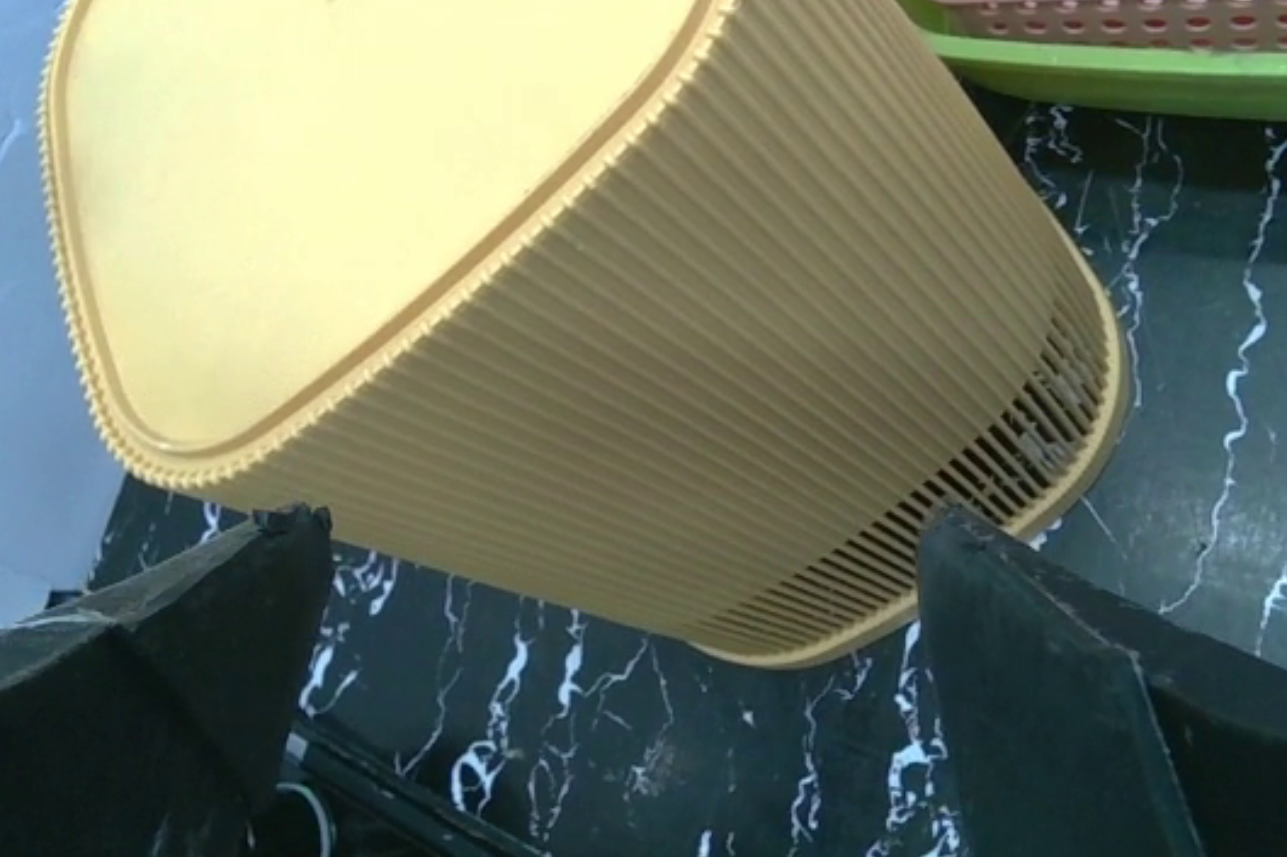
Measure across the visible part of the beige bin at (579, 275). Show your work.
Physical span ≈ 29.6 cm
Edges: (54, 240), (1067, 240)
Apparent span = 1067 - 54 = 1013 px
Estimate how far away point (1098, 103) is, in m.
0.416
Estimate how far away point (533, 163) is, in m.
0.198
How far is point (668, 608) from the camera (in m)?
0.348
